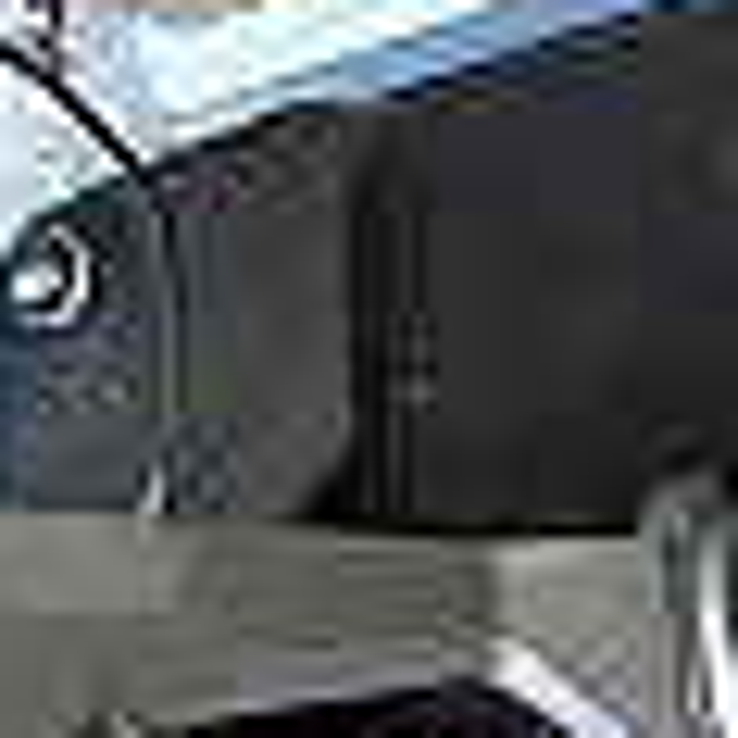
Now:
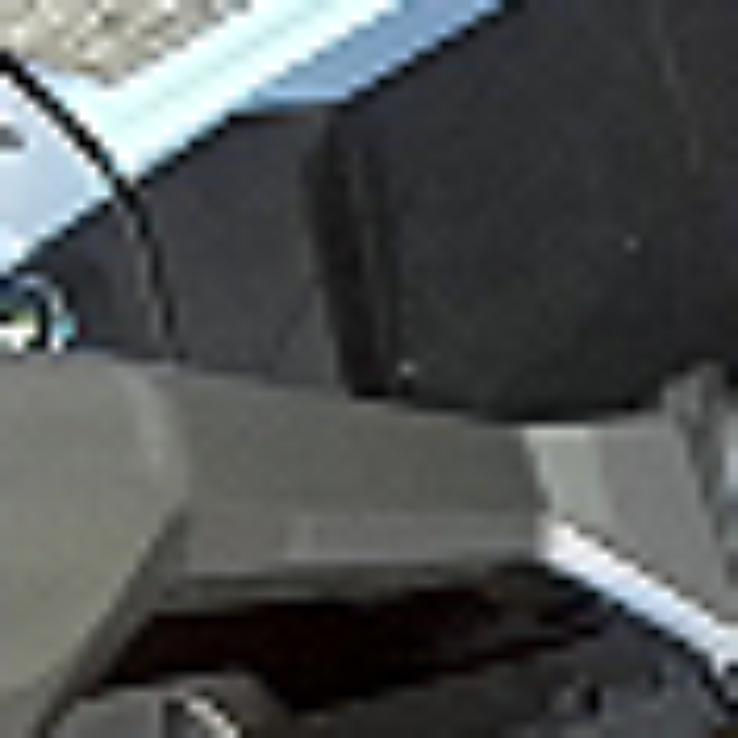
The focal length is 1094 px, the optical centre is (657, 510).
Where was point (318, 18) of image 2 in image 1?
[391, 8]
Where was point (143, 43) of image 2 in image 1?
[214, 2]
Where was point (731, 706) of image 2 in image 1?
out of view
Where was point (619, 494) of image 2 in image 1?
[581, 616]
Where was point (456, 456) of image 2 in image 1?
[421, 584]
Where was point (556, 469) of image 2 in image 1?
[523, 591]
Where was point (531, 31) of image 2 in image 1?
[599, 71]
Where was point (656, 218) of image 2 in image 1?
[685, 298]
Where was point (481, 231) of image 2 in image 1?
[512, 271]
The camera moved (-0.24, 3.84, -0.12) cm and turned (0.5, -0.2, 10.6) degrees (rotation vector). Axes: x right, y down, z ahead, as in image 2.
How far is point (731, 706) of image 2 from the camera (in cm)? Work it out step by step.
Same point in image 1: out of view, so can't triangulate
Estimated depth ≈ 34.5 cm
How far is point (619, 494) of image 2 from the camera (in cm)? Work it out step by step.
Same point in image 1: (581, 616)
Lens distortion: small
Without the rotation = (581, 616) rotated by (-0.5, 0.2, -10.6) degrees = (606, 637)
Shift in y = 637 - 494 = 143 px
Pixels from centre = 637 - 510 = 127 px
Depth = (focal length · move down - pixels from centre · move ahead) / shift = (1094 · 3.84 - 127 · (-0.12)) / 143 = (4200.96 - (-15.24)) / 143 = 4216.2 / 143 = 29.5 cm
